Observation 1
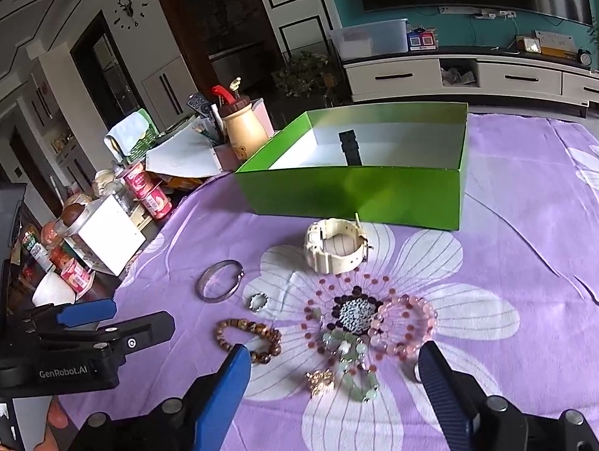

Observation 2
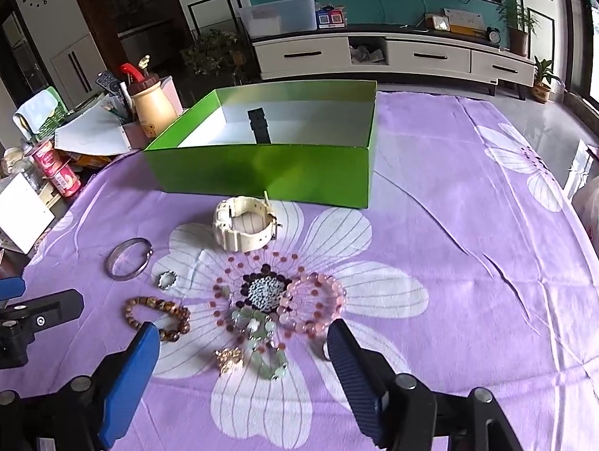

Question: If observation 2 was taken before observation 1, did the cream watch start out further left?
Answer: yes

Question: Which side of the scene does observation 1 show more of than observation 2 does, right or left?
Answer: left

